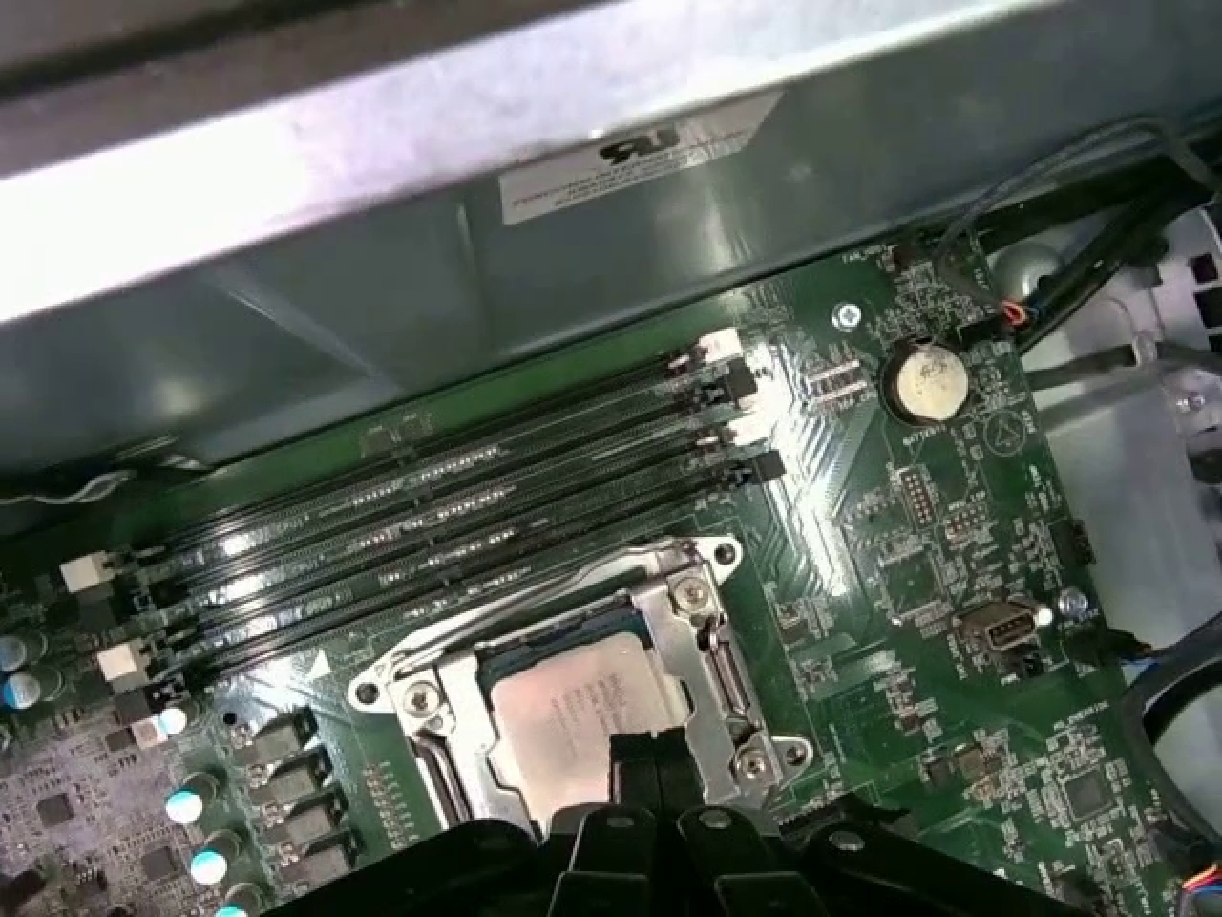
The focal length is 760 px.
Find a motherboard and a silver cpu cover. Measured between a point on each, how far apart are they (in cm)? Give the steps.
Motherboard: pixel (760, 520), depth ≈ 19.5 cm
Silver cpu cover: pixel (510, 711), depth ≈ 17.9 cm
Difference in the image plane ≈ 7.6 cm
Depth difference = 19.5 - 17.9 = 1.6 cm
Straight-line distance = √(difference in the image plane² + depth difference²) = √(7.6² + 1.6²) = 7.8 cm
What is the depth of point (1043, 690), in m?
0.206
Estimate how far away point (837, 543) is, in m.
0.198
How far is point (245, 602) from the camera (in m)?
0.177
